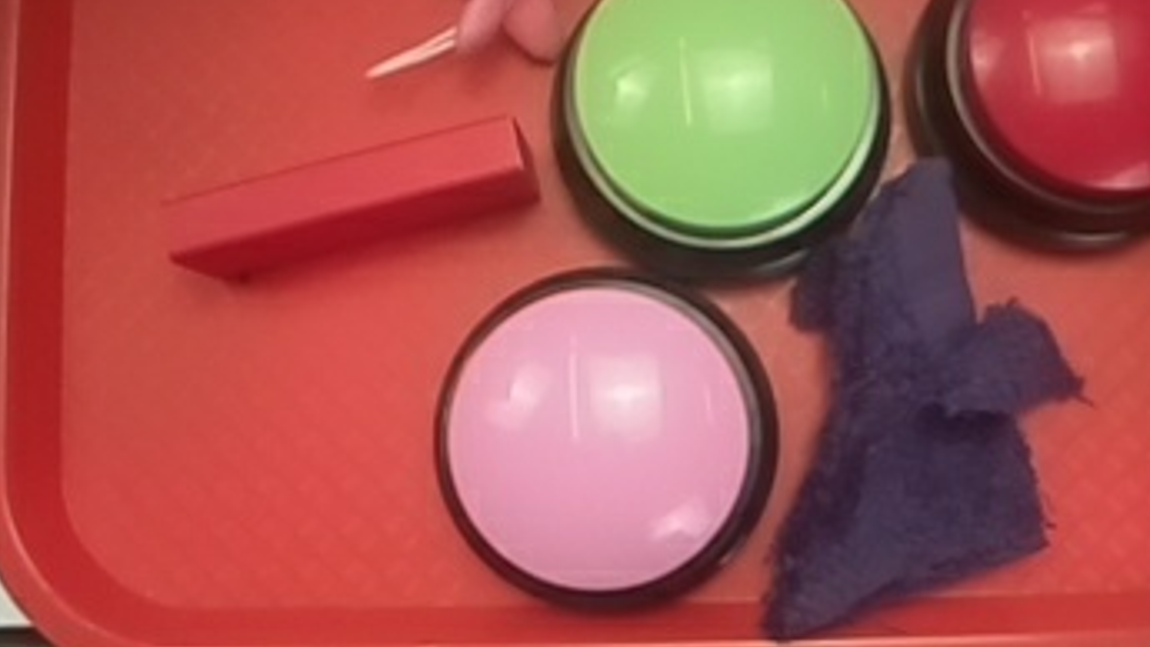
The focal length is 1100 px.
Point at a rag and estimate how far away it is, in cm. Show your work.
Position in the image: (925, 411)
Opposite edges: (914, 595), (954, 183)
Apparent size = sqrt((954 - 914)**2 + (595 - 183)**2) = 414 px
True size ~ 10.2 cm
Depth = focal length * true size / apparent size = 1100 * 10.2 / 414 = 27.1 cm
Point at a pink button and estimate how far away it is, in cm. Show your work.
Position in the image: (608, 435)
Opposite edges: (435, 438), (771, 438)
Apparent size = 771 - 435 = 336 px
True size ~ 8.1 cm
Depth = focal length * true size / apparent size = 1100 * 8.1 / 336 = 26.5 cm
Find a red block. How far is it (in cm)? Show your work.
Position in the image: (351, 201)
Opposite edges: (172, 248), (530, 155)
Apparent size = sqrt((530 - 172)**2 + (248 - 155)**2) = 370 px
True size ~ 8.9 cm
Depth = focal length * true size / apparent size = 1100 * 8.9 / 370 = 26.5 cm
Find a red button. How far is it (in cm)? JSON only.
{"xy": [1101, 61], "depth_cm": 26.2}
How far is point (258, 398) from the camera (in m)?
0.286
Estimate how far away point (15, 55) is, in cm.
27.7
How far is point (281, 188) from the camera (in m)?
0.260
